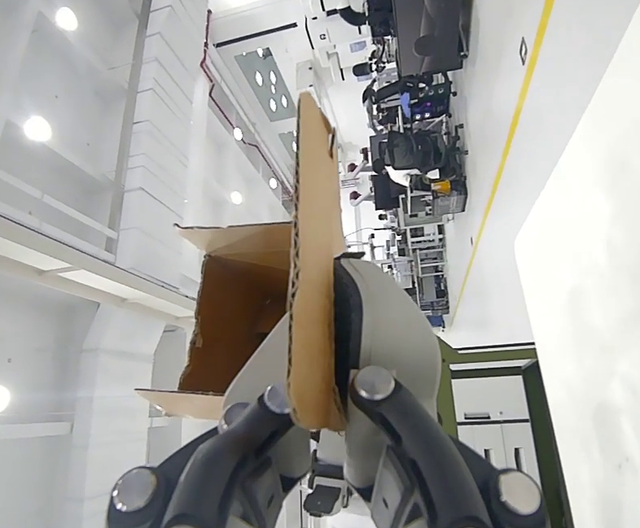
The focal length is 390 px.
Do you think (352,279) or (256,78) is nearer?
(352,279)

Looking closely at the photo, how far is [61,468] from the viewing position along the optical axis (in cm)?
368.8

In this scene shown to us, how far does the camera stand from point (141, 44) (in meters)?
5.138

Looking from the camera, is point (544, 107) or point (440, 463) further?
point (544, 107)

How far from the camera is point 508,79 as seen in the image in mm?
2019

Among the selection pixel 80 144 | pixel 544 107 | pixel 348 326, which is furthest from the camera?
pixel 80 144

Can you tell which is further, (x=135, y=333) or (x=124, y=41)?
(x=124, y=41)

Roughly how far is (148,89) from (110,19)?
1.043 metres

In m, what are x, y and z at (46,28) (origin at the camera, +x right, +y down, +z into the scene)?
(-2.871, -2.475, 4.176)

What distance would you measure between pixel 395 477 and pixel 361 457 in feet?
0.052

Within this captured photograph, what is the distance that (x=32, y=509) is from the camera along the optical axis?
337.9 cm

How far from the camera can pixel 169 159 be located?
5111 mm

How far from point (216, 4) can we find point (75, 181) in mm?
4273

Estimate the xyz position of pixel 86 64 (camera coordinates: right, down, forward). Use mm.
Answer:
(-2658, -2277, 4589)

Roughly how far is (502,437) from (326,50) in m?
2.950

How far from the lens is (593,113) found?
1.174 feet

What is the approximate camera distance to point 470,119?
2854mm

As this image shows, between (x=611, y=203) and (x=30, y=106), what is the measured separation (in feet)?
16.463

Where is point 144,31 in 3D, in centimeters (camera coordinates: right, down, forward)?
(-227.5, -302.4, 521.3)

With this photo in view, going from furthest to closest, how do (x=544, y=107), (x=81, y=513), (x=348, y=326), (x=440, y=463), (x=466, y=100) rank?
(x=81, y=513) → (x=466, y=100) → (x=544, y=107) → (x=348, y=326) → (x=440, y=463)

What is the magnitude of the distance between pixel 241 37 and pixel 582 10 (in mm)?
6587

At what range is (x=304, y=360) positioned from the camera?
0.091m

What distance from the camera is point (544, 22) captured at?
1539 millimetres
